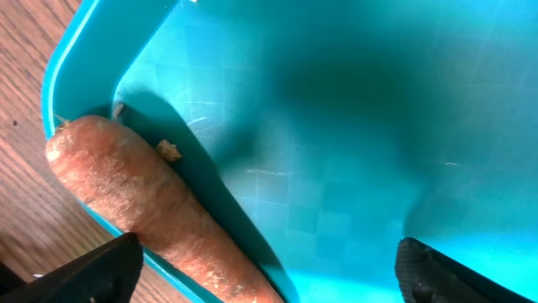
Prompt: If the gripper moves 0.02 m in the direction it points, is it still short of the carrot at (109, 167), or not?
Response: no

Prompt: What planar nudge makes the fingers point straight at the carrot? No need to be exact.
Response: 0.05 m to the left and 0.03 m up

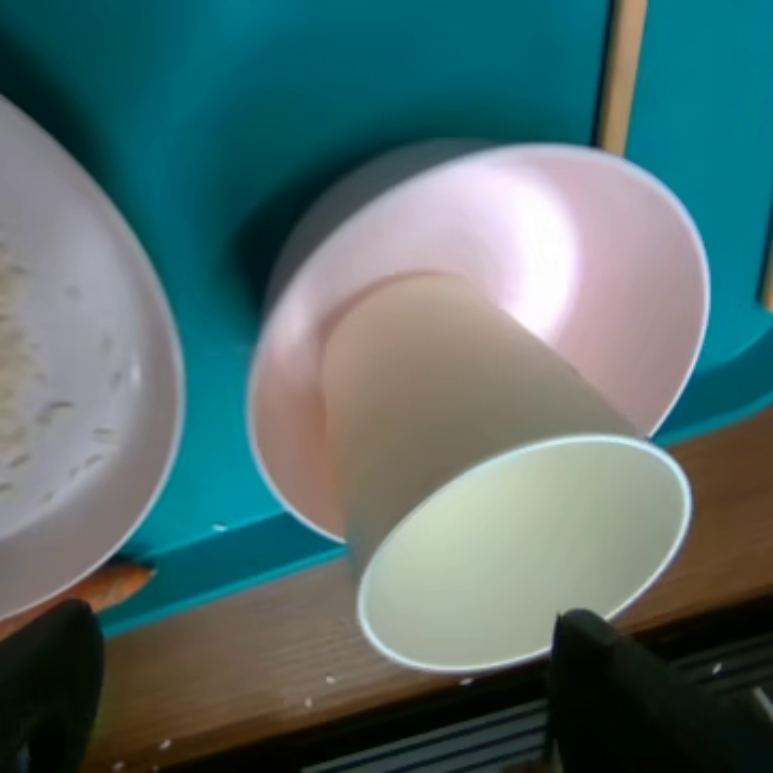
Prompt: If the gripper moves 0.26 m in the direction it points, is it still short of the teal serving tray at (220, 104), or not?
Response: no

Prompt: What planar nudge makes the fingers point straight at the teal serving tray? No need to be exact.
Response: 0.03 m to the left and 0.06 m up

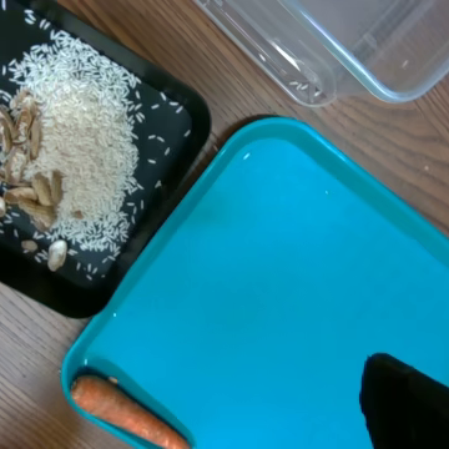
Prompt: If the gripper moves 0.38 m in the direction it points, is it still short of the carrot, or not?
Response: no

Prompt: What planar nudge makes the fingers point straight at the carrot? No need to be exact.
Response: 0.07 m to the left and 0.20 m down

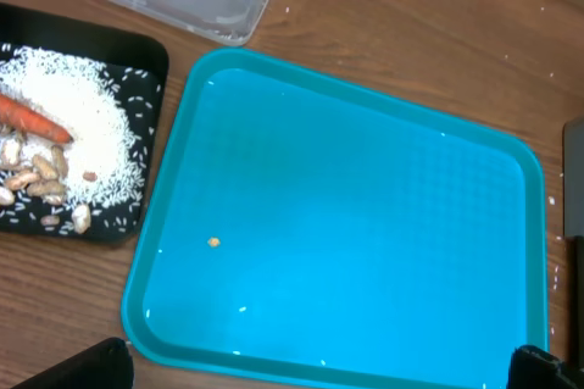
Prompt: If the gripper moves 0.5 m in the direction it points, is it still short of the teal serving tray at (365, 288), or not?
Response: no

